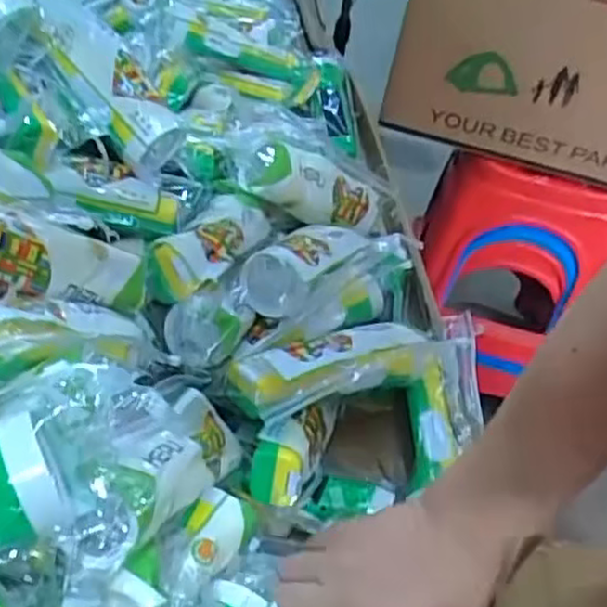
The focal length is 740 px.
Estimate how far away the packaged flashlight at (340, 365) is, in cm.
55.7
